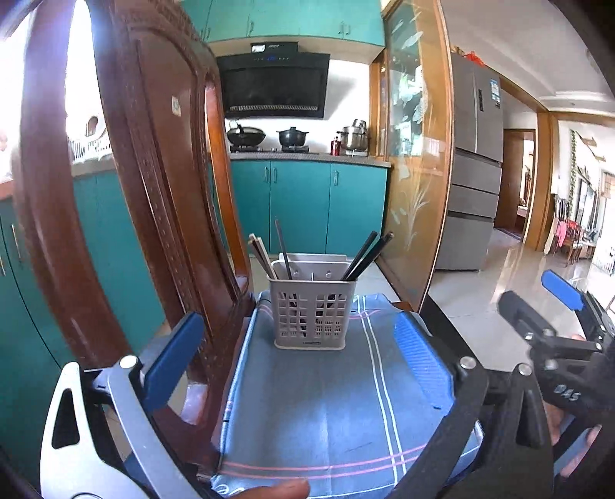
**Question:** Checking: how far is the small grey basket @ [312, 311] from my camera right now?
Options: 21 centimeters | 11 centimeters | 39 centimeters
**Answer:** 39 centimeters

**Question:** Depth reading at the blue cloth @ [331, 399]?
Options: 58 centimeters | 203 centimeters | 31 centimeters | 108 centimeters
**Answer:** 31 centimeters

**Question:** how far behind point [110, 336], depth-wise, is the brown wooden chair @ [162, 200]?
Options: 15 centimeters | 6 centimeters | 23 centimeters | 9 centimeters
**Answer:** 9 centimeters

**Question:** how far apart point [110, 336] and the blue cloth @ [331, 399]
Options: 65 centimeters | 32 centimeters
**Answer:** 32 centimeters

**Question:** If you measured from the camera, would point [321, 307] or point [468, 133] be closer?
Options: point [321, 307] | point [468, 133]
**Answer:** point [321, 307]

